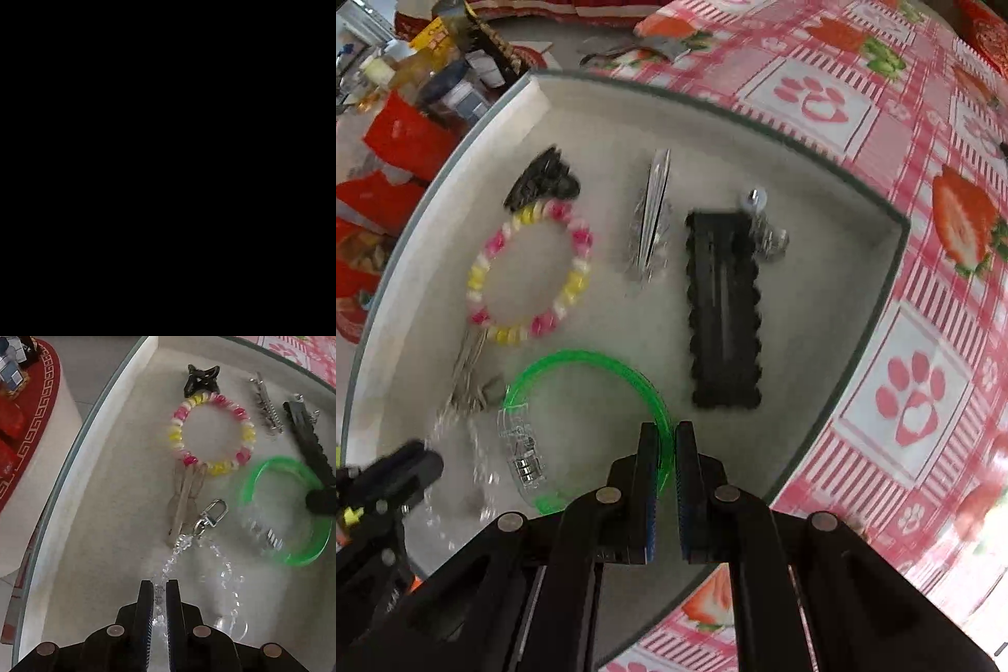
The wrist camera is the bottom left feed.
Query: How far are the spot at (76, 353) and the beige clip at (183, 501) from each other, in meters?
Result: 1.129
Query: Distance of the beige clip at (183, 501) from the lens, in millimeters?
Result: 140
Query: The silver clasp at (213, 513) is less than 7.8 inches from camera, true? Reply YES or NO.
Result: YES.
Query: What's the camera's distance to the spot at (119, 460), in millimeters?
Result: 148
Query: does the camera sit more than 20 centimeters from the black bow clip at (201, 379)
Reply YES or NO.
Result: NO.
